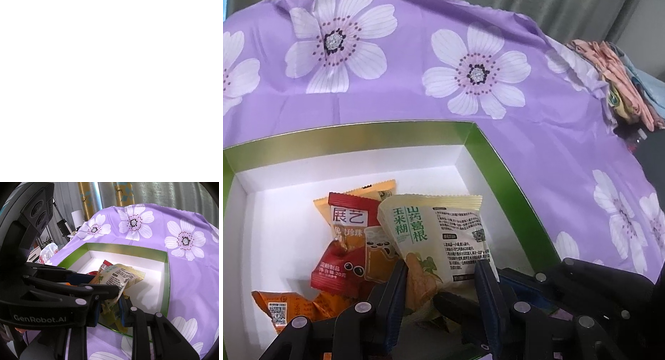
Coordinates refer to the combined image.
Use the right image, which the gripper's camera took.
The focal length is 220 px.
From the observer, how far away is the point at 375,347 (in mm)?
57

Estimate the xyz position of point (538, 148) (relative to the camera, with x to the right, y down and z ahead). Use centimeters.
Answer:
(17.0, -6.0, 37.1)

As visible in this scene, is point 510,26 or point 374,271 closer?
point 374,271

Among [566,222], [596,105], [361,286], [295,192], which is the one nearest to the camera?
[361,286]

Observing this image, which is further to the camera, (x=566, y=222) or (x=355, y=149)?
(x=566, y=222)

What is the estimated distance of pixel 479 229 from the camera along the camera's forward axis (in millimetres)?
131

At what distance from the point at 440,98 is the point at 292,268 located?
36.8 cm

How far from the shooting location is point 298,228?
173 millimetres

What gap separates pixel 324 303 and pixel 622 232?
0.466 metres

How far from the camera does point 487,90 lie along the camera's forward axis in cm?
44.3

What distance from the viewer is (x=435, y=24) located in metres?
0.360

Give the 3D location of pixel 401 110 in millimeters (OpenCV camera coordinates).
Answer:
(-69, -114, 345)

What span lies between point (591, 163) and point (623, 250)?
0.712ft

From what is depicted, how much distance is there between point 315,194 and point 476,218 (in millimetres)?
169

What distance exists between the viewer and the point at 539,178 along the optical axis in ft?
1.033

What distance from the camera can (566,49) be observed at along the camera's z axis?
1.404ft

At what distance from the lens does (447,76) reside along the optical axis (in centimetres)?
41.6
